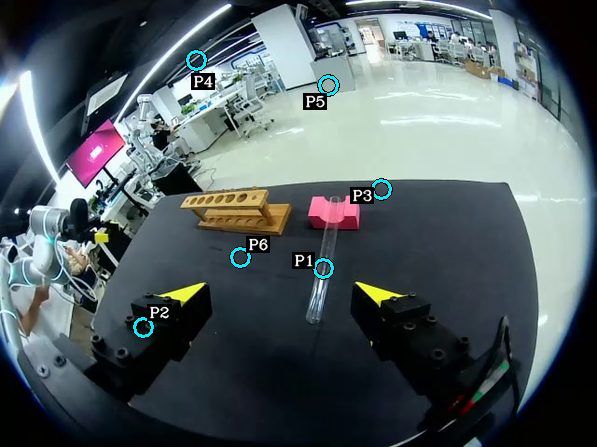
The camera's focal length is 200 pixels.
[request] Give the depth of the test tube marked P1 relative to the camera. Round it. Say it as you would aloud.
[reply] twenty-nine centimetres
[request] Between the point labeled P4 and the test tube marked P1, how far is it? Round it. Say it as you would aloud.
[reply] seven hundred twenty-four centimetres
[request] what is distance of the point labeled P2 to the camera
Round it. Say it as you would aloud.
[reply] six centimetres
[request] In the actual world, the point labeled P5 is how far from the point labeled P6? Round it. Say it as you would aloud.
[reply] three hundred eighty-seven centimetres
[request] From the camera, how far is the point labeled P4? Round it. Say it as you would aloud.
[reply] four hundred thirty-eight centimetres
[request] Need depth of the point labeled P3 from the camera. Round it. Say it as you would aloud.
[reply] thirty-four centimetres
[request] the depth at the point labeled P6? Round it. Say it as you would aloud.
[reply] thirty-seven centimetres
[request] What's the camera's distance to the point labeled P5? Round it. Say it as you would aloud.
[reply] three hundred nine centimetres
